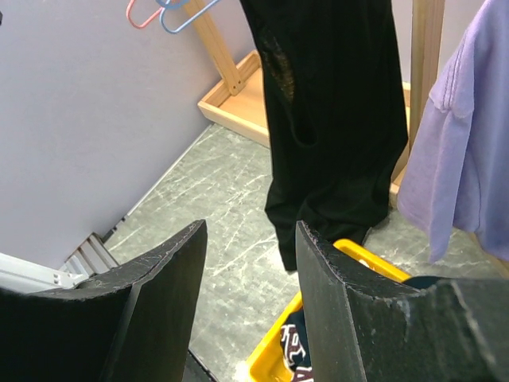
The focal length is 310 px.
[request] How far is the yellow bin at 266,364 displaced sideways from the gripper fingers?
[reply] 1.3cm right
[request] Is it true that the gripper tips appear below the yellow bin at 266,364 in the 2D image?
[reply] no
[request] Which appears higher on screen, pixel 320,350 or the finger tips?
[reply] the finger tips
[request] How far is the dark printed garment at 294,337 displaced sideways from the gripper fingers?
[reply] 5.0cm right
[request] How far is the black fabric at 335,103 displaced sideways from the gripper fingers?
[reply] 11.2cm right
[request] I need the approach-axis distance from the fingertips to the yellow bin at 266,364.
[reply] 1.2cm
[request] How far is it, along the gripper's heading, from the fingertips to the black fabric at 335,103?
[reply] 30.9cm
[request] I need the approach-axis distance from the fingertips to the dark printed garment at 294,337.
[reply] 3.2cm
